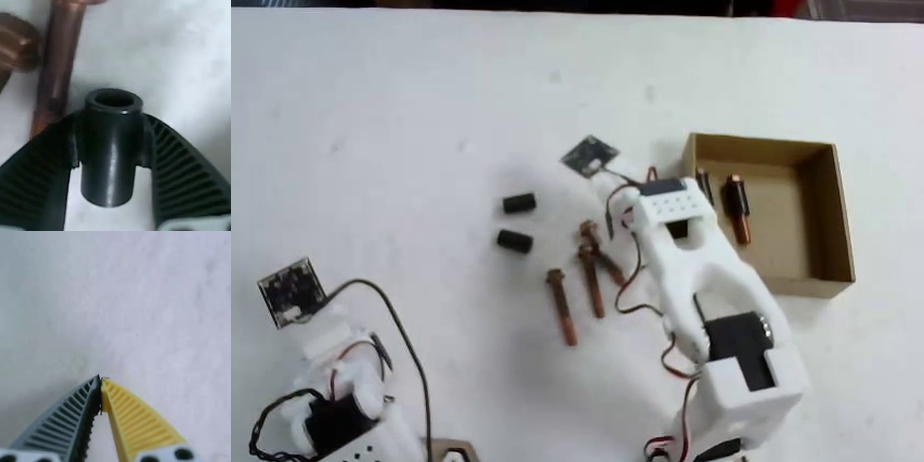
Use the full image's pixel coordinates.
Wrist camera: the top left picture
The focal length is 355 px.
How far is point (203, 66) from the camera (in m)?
0.12
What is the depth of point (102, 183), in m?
0.12
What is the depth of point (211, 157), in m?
0.14
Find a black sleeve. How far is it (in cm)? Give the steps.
Position in the image: (111, 155)
Edges: (107, 207), (119, 89)
Size in pixels = √((119 - 107)² + (207 - 89)²) = 119 px
True size ≈ 3.9 cm
Depth = focal length · true size / size in pixels = 355 · 3.9 / 119 = 11.6 cm
